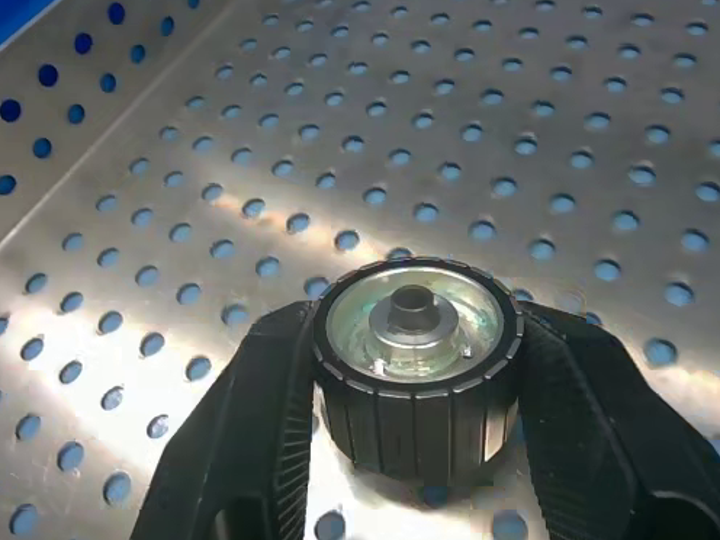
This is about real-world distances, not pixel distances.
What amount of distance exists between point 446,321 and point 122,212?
0.121 meters

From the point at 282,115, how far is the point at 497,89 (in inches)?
2.74

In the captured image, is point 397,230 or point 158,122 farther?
point 158,122

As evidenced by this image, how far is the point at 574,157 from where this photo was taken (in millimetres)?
165

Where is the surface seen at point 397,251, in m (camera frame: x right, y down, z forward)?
(0.010, -0.005, 0.154)

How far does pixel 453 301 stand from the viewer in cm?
10.2

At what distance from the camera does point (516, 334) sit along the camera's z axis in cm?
9.2

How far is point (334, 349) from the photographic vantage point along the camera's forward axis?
9.4 cm

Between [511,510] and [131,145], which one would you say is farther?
[131,145]

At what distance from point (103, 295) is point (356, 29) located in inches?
5.04

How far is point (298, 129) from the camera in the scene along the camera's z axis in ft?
0.603

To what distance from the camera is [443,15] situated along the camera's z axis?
207 millimetres

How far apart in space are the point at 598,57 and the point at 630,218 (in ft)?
0.210

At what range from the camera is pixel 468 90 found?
183 millimetres

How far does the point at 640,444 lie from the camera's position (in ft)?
0.207

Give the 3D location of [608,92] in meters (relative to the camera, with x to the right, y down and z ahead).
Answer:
(0.075, -0.054, 0.175)

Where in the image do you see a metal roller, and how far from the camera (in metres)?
[415,330], 0.093 metres
